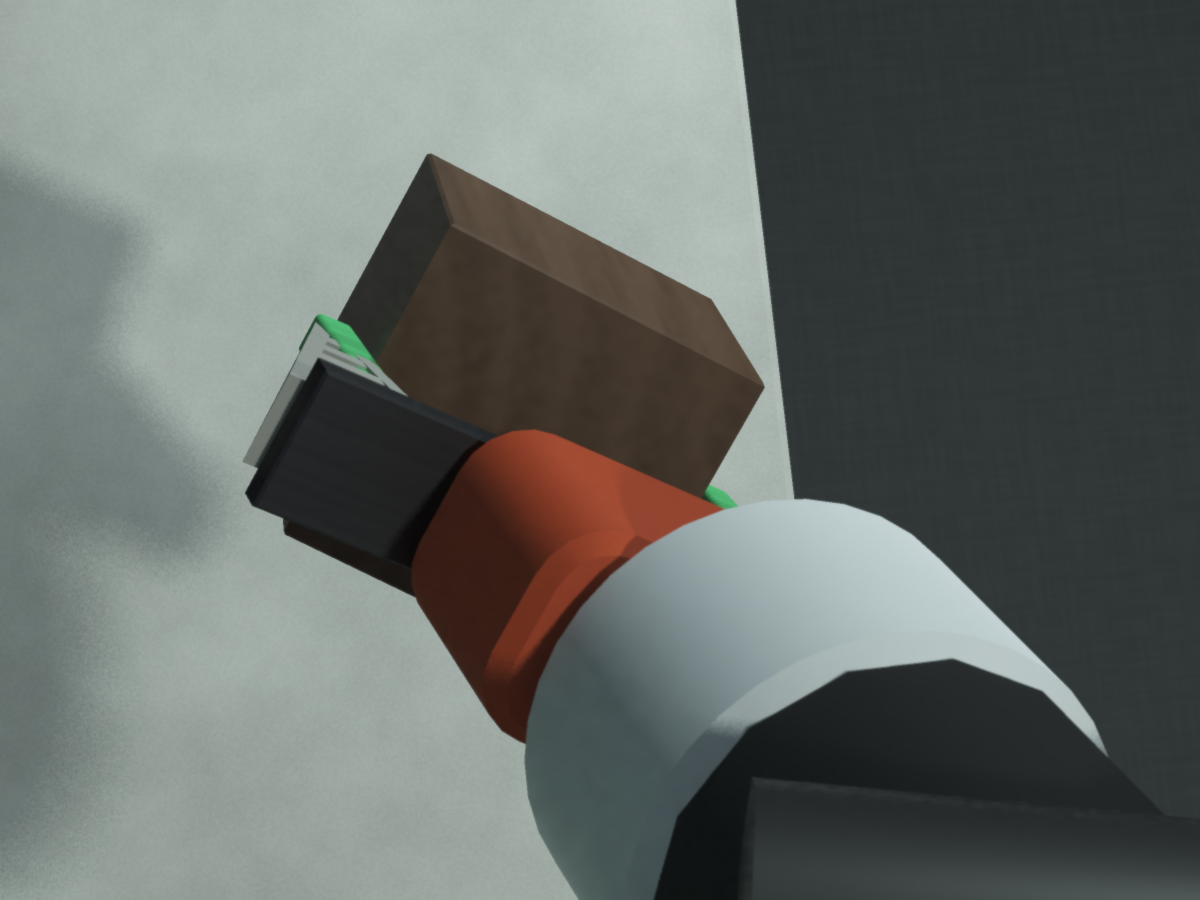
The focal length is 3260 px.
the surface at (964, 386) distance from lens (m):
1.64
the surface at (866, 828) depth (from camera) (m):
0.35
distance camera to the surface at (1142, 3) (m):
1.69
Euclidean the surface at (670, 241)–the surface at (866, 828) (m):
0.53
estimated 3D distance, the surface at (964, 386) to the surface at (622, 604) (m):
1.21
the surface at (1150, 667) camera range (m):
1.60
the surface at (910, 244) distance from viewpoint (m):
1.66
